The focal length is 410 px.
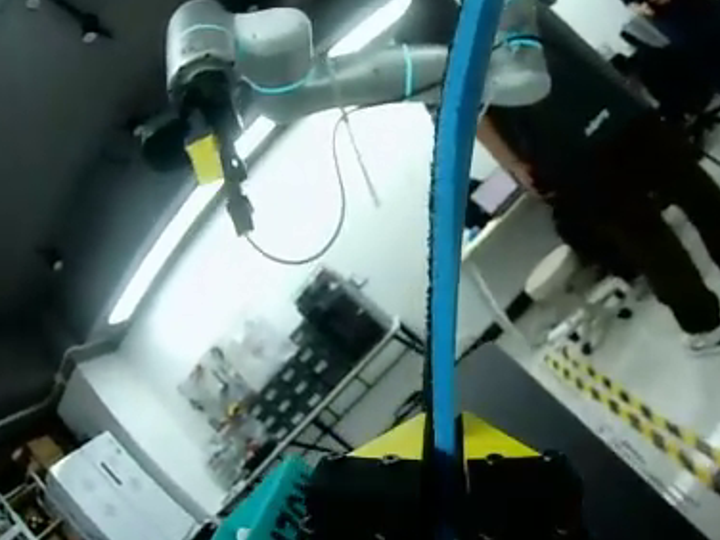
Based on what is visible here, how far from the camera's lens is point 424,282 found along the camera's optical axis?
304.3cm

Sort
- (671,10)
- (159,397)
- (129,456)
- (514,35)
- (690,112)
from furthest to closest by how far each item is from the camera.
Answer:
(159,397) → (129,456) → (690,112) → (671,10) → (514,35)

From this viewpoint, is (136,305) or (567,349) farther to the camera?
(136,305)

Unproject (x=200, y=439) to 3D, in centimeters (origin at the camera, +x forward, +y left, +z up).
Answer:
(345.2, 160.9, -159.1)

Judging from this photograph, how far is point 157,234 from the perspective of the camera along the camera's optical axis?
9.441 ft

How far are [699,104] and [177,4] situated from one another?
3793 mm

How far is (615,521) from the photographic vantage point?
213 mm

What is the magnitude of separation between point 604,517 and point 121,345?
14.305ft

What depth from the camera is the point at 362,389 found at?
313.4 cm

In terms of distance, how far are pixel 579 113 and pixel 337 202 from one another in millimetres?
2356

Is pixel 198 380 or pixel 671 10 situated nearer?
pixel 671 10

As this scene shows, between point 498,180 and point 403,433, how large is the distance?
9.426 ft

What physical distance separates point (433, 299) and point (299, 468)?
66.6cm

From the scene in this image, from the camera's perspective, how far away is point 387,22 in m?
2.817

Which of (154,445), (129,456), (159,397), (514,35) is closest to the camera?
(514,35)

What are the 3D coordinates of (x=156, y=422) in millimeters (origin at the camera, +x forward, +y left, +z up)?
(3340, 2023, -1416)

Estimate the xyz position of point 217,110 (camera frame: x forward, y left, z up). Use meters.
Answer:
(0.342, 0.139, 0.145)

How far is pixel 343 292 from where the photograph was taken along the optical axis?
274.0 centimetres

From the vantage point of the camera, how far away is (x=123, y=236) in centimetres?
324.1

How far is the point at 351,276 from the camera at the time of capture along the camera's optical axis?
3.122m

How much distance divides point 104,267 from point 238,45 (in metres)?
3.627

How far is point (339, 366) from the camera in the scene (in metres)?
2.792
